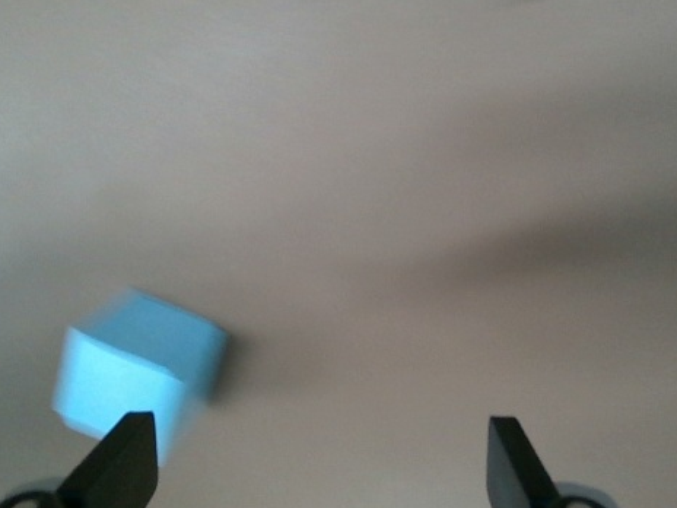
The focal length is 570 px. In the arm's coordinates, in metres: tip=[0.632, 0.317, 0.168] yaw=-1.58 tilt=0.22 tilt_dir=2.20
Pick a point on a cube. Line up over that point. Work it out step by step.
Cube: at (133, 381)
Where the gripper would land: (393, 254)
Error right in the picture ≈ -0.132 m
Error up in the picture ≈ -0.057 m
Picture right, in the arm's axes = (cos(yaw), sin(yaw)) = (cos(-1.58), sin(-1.58)) = (-0.009, -1.000)
Picture up, in the arm's axes = (-sin(yaw), cos(yaw)) = (1.000, -0.009)
Move = error right · picture right + error up · picture up = -0.132 · (-0.009, -1.000) + (-0.057) · (1.000, -0.009) = (-0.056, 0.133) m
Target = tip + move = (0.632, 0.317) + (-0.056, 0.133) = (0.576, 0.450) m
Distance to move = √((-0.056)² + 0.133²) = 0.144 m
Lined up before the move (within 0.02 m)? 0.144 ≥ 0.02, so no
